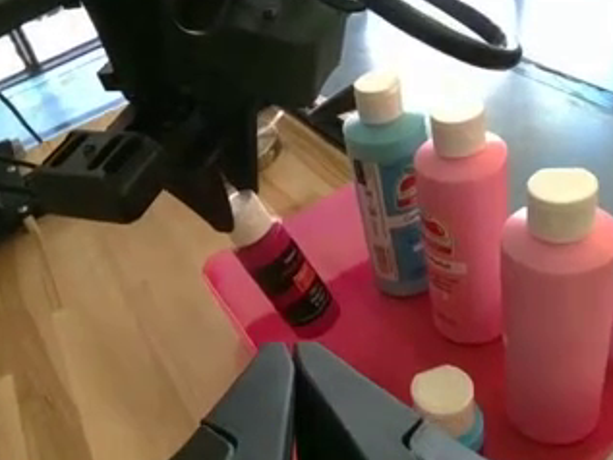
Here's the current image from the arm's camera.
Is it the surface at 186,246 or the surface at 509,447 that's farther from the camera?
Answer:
the surface at 186,246
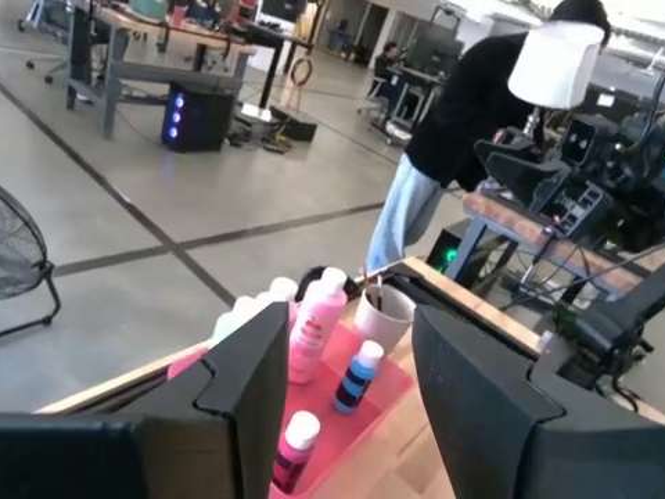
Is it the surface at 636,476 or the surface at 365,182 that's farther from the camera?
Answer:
the surface at 365,182
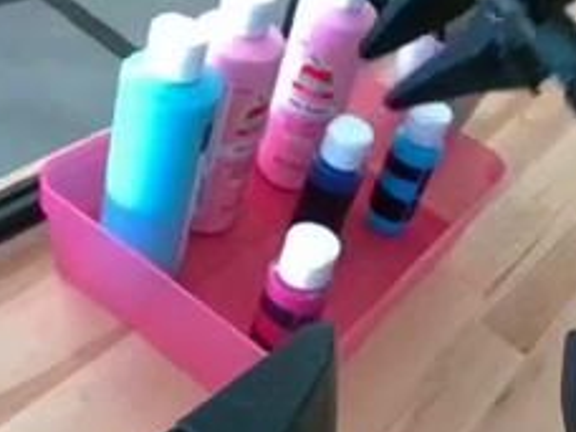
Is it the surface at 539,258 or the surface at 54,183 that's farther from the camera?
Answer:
the surface at 539,258
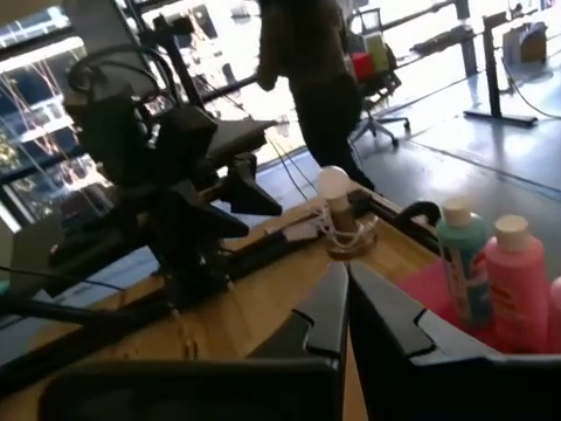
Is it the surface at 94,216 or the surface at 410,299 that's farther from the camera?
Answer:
the surface at 94,216
